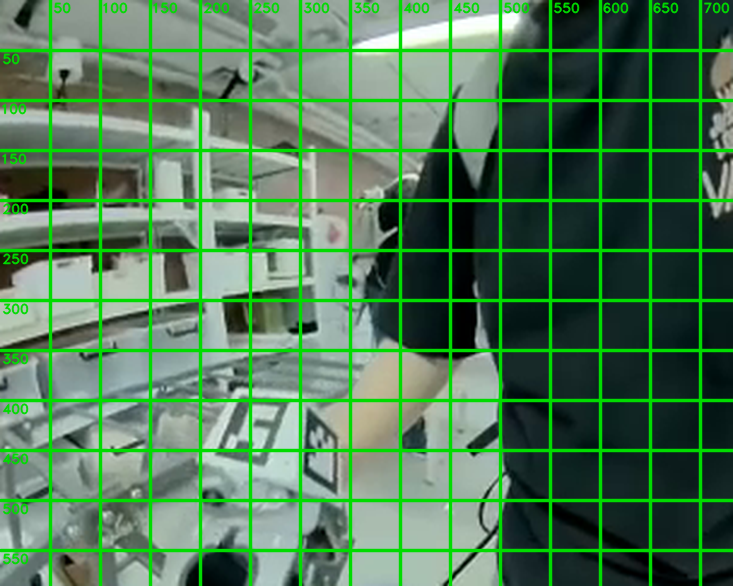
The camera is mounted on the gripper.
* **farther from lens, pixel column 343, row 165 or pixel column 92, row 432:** Pixel column 343, row 165.
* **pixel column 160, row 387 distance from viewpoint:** 0.73 m.
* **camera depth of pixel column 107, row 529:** 0.26 m.
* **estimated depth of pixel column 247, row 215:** 2.27 m.
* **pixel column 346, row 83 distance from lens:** 3.57 m.
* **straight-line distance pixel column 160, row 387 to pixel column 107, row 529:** 0.51 m.
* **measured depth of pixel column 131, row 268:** 1.81 m.
